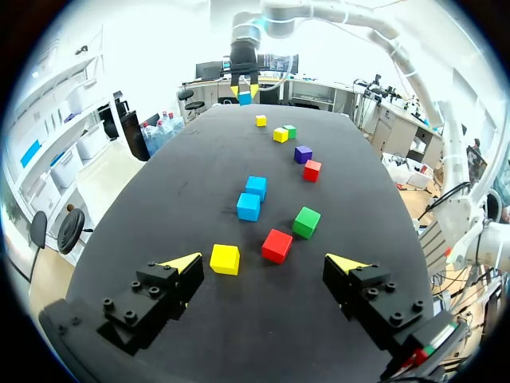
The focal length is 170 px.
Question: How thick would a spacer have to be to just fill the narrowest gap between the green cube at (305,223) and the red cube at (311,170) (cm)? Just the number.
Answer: 10

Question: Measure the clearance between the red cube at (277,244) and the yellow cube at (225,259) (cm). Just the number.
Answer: 3

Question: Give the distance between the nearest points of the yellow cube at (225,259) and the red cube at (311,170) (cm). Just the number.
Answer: 20

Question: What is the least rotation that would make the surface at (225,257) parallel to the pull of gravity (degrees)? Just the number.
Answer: 89

